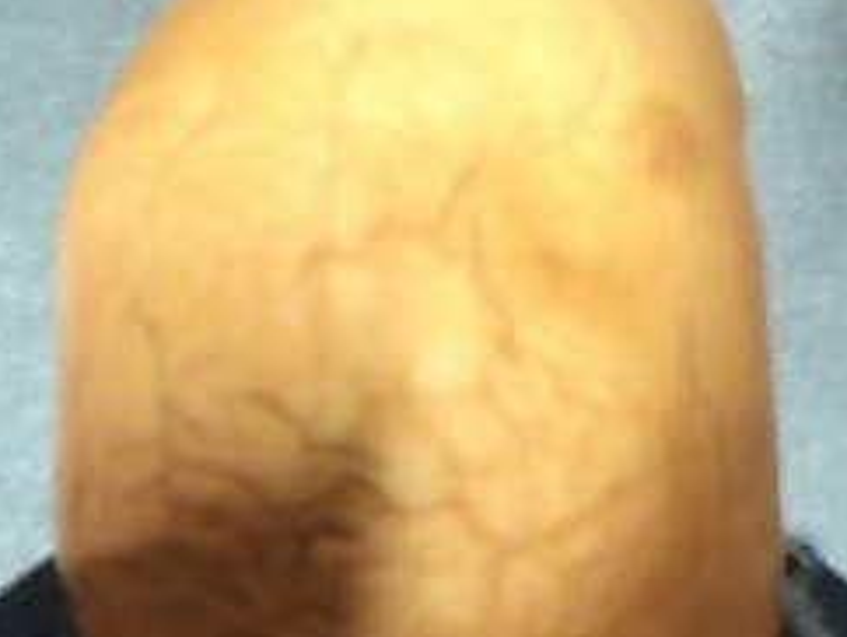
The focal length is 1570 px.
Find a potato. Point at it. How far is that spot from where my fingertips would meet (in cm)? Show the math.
Where the fingertips would meet: at (456, 568), depth ≈ 13.4 cm
Potato: at (414, 414), depth ≈ 9.1 cm
Forward = object depth - fingertip depth = 9.1 - 13.4 = -4.3 cm
Right of the fingertips ≈ -0.2 cm
Down from the fingertips ≈ -1.7 cm
Straight-line distance = √(forward² + right² + down²) = √((-4.3)² + (-0.2)² + (-1.7)²) = 4.6 cm
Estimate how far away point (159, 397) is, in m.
0.097
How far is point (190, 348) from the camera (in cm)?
9.6
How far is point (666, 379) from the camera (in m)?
0.098
